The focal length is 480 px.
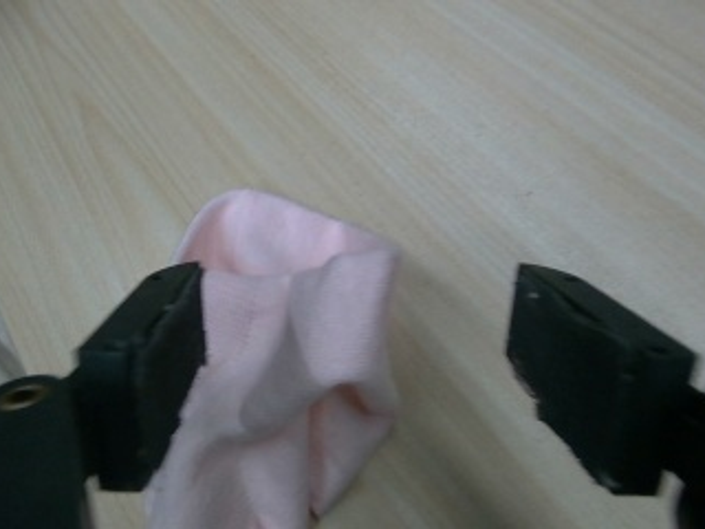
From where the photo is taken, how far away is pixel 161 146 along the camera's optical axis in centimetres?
17.6

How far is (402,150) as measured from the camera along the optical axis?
0.527 ft

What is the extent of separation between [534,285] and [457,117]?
88 millimetres

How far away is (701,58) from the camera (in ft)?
0.51

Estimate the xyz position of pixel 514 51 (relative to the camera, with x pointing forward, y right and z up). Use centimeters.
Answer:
(16.7, 5.5, 7.2)

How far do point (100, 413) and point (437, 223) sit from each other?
0.11 m

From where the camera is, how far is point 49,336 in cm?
15.7

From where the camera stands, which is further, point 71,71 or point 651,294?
point 71,71

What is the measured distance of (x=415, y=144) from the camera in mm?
161

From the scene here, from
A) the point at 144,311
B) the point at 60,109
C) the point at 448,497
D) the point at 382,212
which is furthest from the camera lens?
the point at 60,109

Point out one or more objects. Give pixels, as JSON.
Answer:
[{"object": "pink cloth", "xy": [289, 364]}]

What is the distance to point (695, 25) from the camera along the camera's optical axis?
0.526 ft

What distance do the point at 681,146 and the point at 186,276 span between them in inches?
5.74

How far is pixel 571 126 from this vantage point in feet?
0.51

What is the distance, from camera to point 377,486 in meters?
0.13

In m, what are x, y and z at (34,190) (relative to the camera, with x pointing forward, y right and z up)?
(0.179, -0.126, 0.029)

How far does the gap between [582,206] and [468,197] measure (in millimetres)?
33

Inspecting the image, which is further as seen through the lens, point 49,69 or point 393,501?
point 49,69
